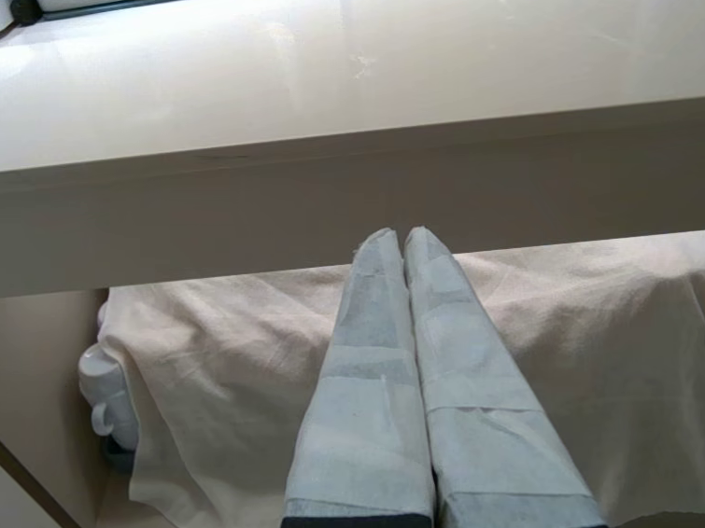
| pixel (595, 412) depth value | 26in. |
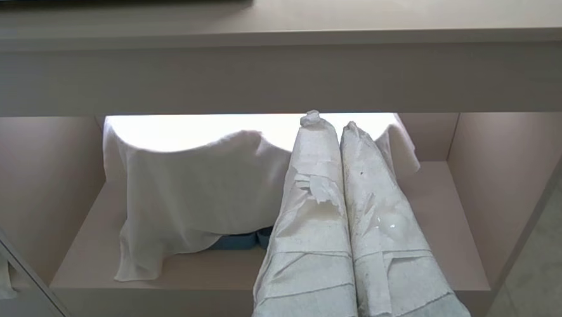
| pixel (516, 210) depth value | 24in. |
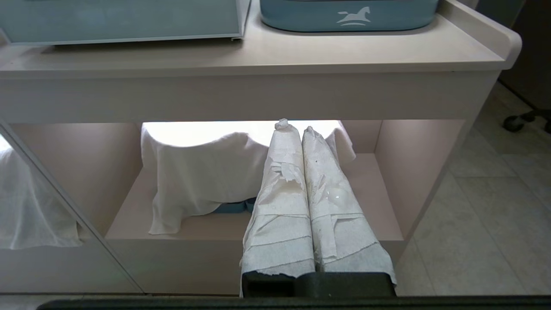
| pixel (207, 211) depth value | 31in. |
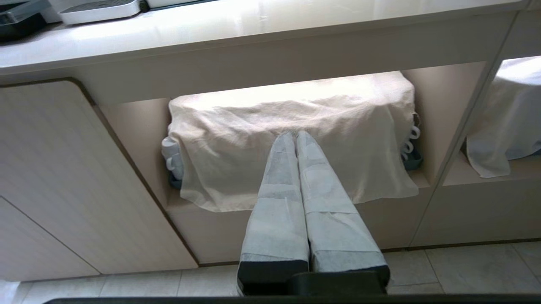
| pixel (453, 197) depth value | 34in. |
